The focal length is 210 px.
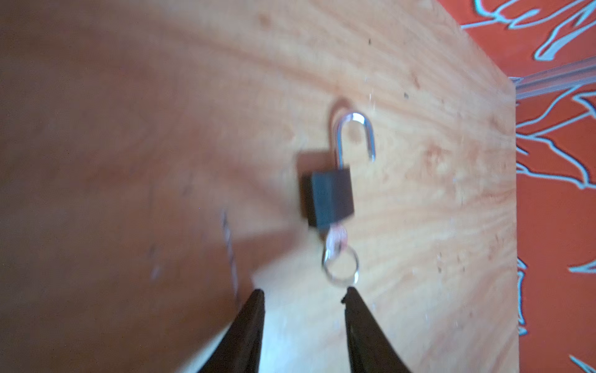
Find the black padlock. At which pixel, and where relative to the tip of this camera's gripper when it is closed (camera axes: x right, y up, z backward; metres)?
(329, 200), offset (0.015, 0.041, -0.017)

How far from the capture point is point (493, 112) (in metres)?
0.33

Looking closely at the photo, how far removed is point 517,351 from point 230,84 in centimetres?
64.8

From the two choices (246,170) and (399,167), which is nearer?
(246,170)

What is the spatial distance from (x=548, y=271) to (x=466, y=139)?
1.411ft

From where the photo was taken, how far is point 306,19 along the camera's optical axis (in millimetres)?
118

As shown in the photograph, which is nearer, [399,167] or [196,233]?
[196,233]

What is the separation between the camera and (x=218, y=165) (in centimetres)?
9.0

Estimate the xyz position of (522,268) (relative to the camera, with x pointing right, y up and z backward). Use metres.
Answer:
(0.497, -0.189, -0.473)

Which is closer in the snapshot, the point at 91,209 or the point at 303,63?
the point at 91,209

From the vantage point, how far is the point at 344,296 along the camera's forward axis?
134 millimetres

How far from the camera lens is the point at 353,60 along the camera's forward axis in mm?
141

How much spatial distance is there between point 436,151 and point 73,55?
25.6 centimetres

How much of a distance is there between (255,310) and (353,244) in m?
0.08

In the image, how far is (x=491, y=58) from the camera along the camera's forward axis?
0.36 meters

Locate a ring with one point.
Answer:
(340, 269)

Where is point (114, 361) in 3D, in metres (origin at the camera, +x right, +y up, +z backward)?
(-0.064, -0.057, -0.070)

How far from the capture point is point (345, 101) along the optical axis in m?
0.14

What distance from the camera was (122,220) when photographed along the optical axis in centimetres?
7.2
